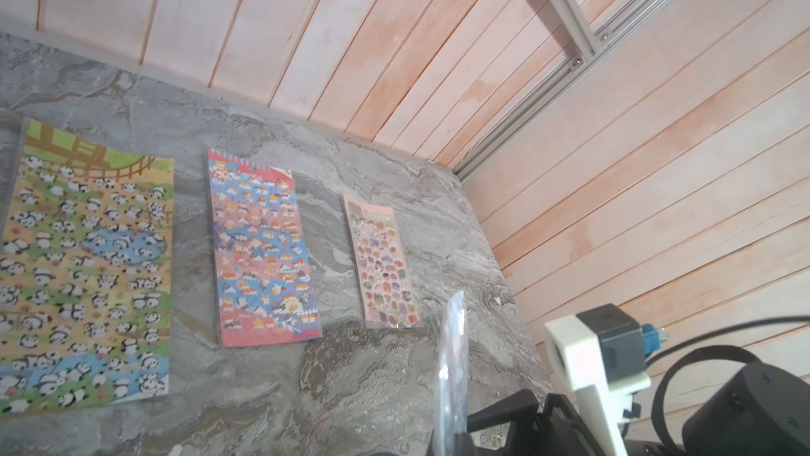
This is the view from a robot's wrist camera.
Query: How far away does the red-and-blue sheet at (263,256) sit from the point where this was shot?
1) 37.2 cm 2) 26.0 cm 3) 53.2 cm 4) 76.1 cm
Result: 1
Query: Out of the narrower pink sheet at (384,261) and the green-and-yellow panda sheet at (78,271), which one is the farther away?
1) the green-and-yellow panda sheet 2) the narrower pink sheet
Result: 2
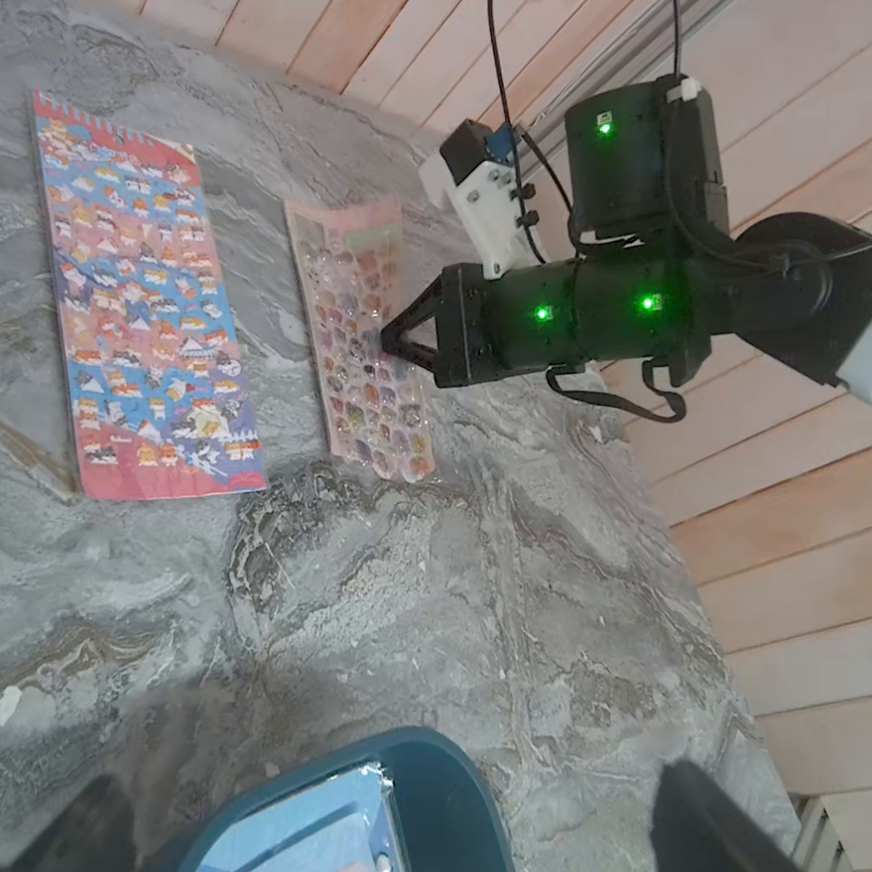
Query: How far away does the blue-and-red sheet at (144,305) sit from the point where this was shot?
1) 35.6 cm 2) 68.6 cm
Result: 1
